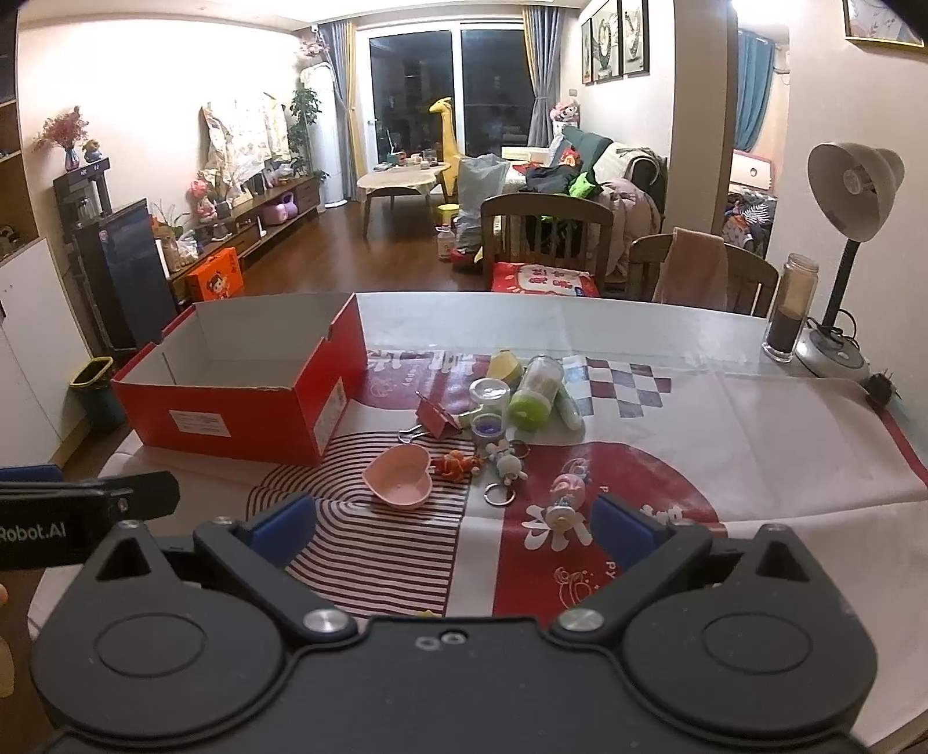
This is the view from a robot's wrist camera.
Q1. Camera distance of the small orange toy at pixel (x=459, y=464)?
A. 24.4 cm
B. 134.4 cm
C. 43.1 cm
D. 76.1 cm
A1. C. 43.1 cm

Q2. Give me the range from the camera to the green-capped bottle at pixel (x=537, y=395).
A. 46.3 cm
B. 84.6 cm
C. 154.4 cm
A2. A. 46.3 cm

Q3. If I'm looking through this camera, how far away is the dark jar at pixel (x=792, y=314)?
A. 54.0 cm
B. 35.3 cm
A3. A. 54.0 cm

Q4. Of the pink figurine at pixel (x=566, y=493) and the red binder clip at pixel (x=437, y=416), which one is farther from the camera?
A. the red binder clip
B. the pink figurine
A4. A. the red binder clip

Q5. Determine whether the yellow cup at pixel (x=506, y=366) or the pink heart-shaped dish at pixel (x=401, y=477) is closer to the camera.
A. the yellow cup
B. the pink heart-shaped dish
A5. B. the pink heart-shaped dish

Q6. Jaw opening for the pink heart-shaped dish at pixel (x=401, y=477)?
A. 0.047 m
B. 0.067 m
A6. B. 0.067 m

